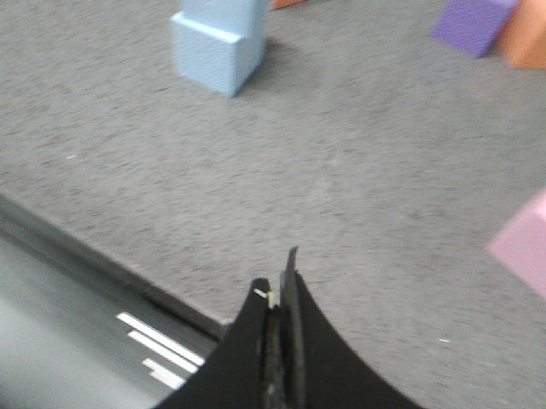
Looking at point 313,372 and point 60,149, the one further back is point 60,149.
As far as I can tell, point 250,177 is 34.4 centimetres from the camera.
Between point 70,64 and point 264,280, the one that lies farther from the camera is point 70,64.
Point 317,345 sits 7.9 centimetres from the camera.
From where the picture was taken, point 543,224 is about 28.0 centimetres away.
As the crow flies, point 250,177 to point 317,345 is 26.9 centimetres.
